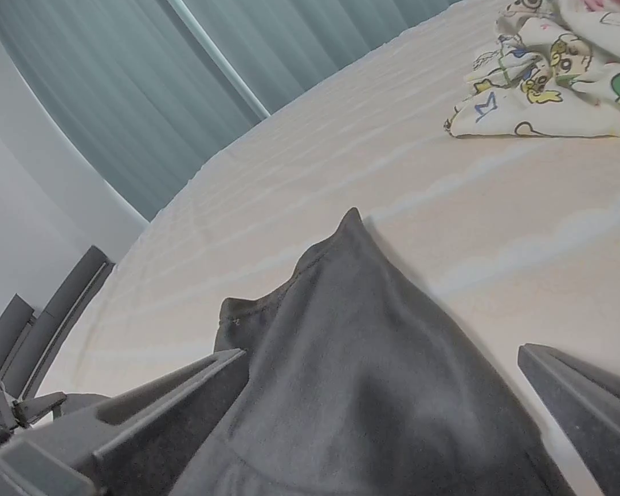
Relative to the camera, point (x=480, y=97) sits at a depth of 17 cm.
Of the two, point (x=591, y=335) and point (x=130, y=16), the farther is point (x=130, y=16).
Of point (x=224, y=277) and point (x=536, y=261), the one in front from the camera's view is point (x=536, y=261).
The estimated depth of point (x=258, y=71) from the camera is 136 cm.
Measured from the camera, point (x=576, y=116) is 12 cm away.
